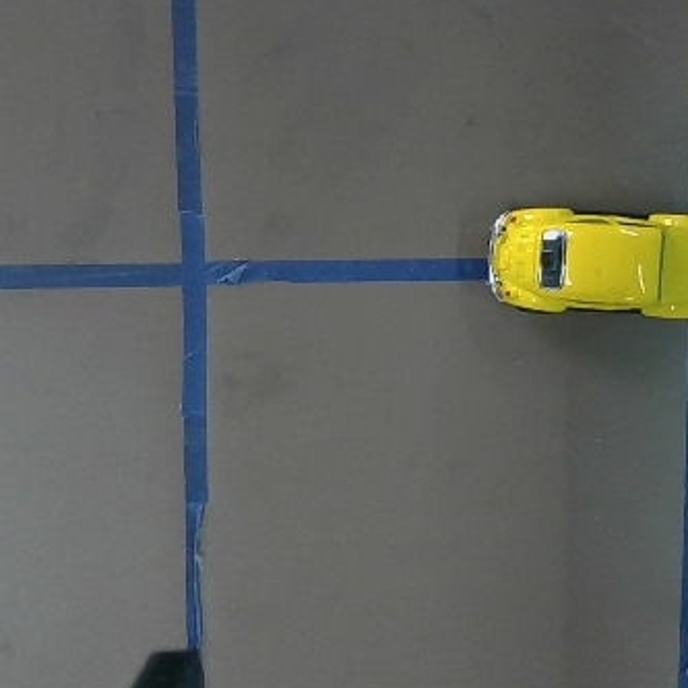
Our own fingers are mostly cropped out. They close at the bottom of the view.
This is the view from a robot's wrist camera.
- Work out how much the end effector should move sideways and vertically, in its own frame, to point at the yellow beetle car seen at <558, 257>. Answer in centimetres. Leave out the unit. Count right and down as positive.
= 4.8, -6.1
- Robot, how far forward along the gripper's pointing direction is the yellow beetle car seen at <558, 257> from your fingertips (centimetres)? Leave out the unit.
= 25.8
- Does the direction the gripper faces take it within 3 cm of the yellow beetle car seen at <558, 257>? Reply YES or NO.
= NO
